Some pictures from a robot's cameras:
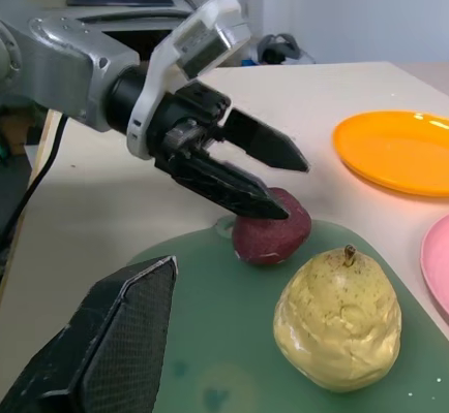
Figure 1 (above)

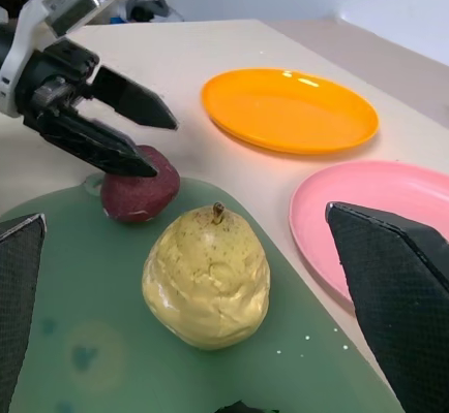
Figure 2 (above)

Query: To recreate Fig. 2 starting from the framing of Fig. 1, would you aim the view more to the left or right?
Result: right
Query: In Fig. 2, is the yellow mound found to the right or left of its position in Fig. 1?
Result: left
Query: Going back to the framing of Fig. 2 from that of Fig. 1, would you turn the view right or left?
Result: right
